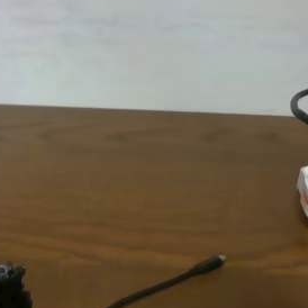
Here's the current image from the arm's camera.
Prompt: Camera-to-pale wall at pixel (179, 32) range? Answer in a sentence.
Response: Measured from the camera, the pale wall at pixel (179, 32) is 21.7 inches away.

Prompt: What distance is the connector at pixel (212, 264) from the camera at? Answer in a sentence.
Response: The connector at pixel (212, 264) appears at a camera distance of 12.1 inches.

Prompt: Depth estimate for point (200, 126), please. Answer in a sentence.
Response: In this image, the depth of point (200, 126) is roughly 22.0 inches.

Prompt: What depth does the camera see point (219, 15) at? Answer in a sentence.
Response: The distance between the lens and point (219, 15) is 20.9 inches.

